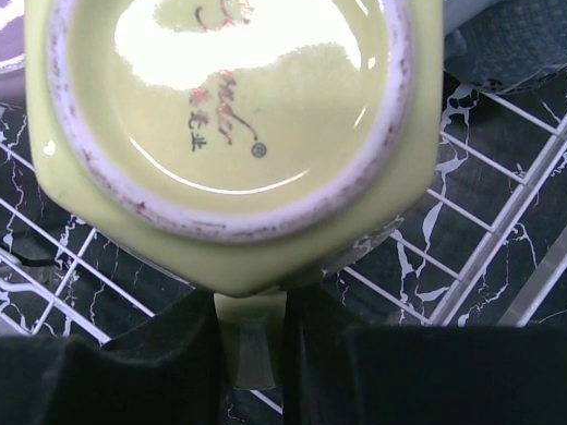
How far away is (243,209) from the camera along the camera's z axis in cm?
7.0

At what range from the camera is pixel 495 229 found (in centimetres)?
19.4

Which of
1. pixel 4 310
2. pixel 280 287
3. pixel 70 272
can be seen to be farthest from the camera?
pixel 4 310

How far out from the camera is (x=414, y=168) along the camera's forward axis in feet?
0.253

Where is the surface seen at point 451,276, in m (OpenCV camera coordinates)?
(0.096, 0.036, 0.242)

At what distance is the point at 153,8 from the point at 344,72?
3.3 centimetres

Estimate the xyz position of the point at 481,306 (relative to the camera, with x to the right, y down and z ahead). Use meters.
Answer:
(0.112, 0.053, 0.240)

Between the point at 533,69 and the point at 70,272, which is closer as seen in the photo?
the point at 533,69

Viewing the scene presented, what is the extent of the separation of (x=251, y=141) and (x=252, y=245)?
18 millimetres

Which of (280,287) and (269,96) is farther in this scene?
(280,287)

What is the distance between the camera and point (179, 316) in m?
0.089

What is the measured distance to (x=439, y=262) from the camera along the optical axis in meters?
0.226

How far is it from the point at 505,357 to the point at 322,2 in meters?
0.060

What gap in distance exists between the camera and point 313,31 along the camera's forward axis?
71 millimetres

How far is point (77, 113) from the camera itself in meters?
0.068

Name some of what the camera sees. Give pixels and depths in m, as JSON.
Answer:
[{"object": "yellow-green cup", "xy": [231, 113], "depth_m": 0.071}]

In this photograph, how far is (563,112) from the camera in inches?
9.17

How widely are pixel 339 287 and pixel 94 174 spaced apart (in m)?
0.201
